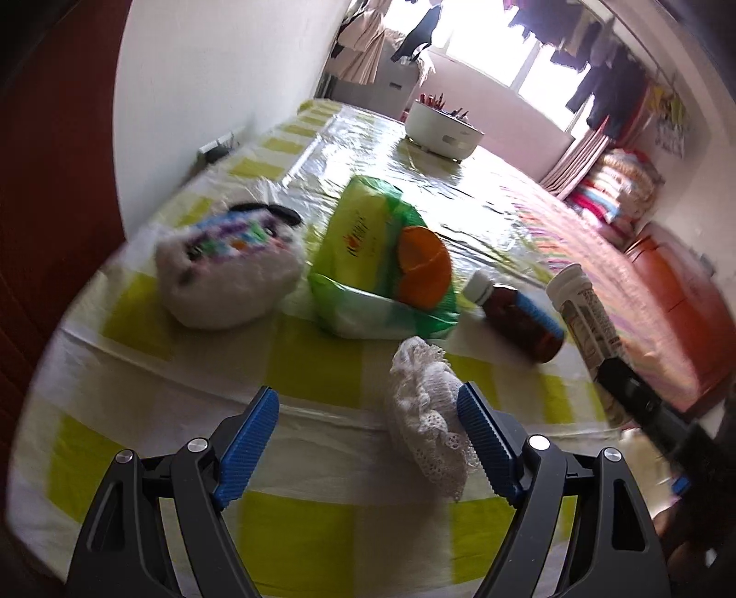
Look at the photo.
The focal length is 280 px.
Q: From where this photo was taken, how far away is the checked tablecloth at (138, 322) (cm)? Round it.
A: Approximately 13 cm.
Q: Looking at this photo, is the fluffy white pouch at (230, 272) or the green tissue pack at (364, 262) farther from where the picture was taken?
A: The green tissue pack.
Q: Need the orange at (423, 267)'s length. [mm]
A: Approximately 56 mm.
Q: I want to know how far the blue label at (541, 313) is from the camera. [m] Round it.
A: Approximately 0.22 m.
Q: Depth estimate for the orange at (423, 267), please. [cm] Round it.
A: Approximately 17 cm.
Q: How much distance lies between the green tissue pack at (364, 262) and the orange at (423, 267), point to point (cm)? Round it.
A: Approximately 4 cm.
